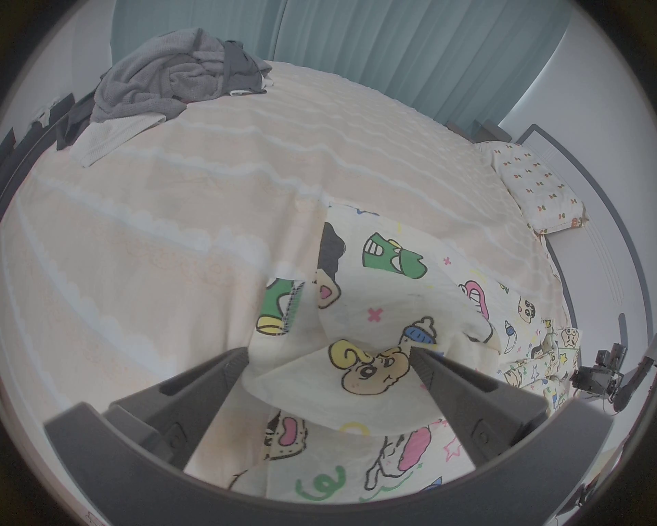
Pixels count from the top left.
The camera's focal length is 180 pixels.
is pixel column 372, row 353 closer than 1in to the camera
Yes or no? no
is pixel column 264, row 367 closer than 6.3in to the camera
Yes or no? yes
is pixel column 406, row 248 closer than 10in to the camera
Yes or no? yes
